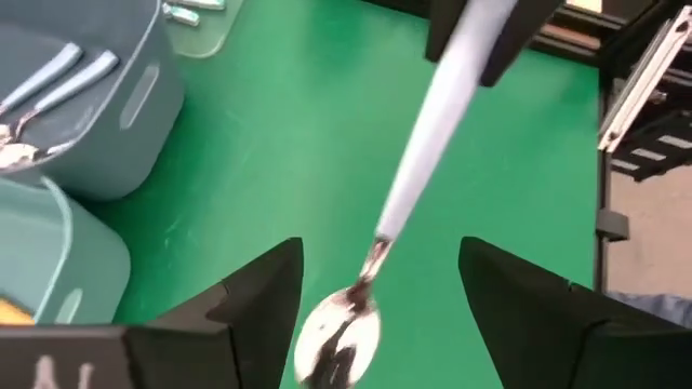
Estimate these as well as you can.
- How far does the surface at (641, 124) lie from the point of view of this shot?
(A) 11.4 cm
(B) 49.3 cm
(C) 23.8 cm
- B
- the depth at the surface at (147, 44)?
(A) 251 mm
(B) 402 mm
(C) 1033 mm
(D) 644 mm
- A
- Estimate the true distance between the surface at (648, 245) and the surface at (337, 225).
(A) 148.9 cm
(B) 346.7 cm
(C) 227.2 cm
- A
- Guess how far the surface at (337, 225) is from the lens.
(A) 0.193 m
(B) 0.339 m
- B
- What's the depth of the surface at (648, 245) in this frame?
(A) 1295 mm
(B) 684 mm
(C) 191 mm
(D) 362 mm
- A
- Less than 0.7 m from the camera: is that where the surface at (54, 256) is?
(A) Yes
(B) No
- A
